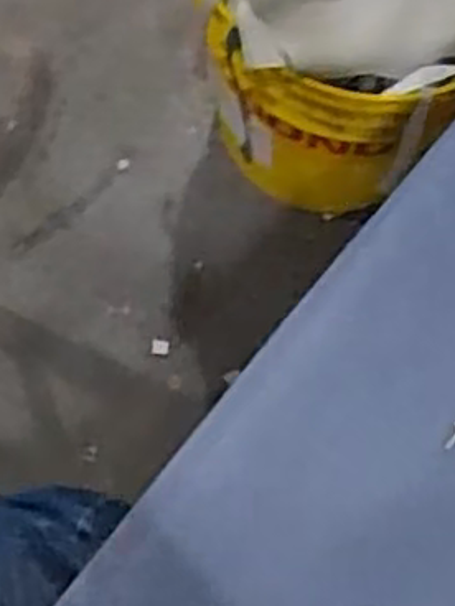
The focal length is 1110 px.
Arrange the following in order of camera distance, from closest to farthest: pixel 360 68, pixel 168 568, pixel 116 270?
1. pixel 168 568
2. pixel 360 68
3. pixel 116 270

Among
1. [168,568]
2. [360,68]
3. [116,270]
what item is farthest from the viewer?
[116,270]

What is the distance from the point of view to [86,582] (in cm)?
52.2

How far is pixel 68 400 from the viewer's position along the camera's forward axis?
127.7 cm

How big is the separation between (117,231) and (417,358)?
0.831m

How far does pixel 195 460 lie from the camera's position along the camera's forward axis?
0.529 m

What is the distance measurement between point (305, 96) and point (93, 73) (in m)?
0.430

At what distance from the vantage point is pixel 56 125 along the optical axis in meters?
1.335

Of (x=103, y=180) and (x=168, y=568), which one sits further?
(x=103, y=180)

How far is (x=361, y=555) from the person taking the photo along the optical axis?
1.662 feet

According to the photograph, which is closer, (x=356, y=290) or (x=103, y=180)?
(x=356, y=290)

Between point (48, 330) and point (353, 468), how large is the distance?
799 mm

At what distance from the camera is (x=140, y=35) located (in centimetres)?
135.2

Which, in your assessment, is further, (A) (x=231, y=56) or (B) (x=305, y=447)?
(A) (x=231, y=56)

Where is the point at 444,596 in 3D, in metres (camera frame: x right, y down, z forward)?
(0.095, 0.129, 0.499)

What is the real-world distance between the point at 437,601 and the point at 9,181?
0.942m

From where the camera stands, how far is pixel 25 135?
1.329 m

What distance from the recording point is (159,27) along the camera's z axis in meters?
1.352

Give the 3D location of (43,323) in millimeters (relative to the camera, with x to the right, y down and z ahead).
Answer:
(-213, 23, 1276)

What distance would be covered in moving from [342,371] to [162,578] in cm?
12.8

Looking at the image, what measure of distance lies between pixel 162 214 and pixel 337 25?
1.378 feet

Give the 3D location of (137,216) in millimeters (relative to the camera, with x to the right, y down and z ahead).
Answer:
(-109, -105, 1328)

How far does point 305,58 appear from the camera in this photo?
0.959m
